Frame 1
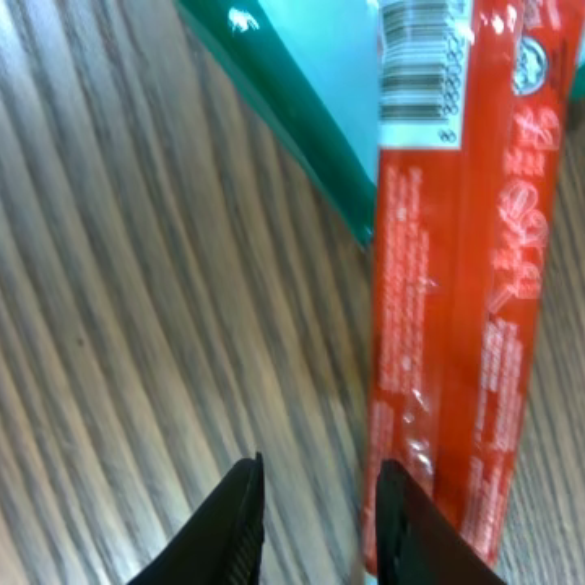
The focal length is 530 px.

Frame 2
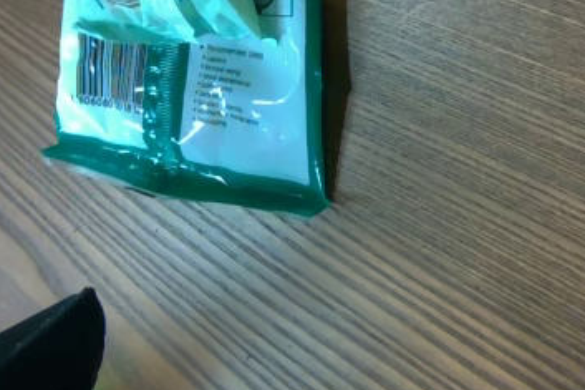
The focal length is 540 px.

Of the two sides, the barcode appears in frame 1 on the right.
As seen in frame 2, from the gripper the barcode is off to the left.
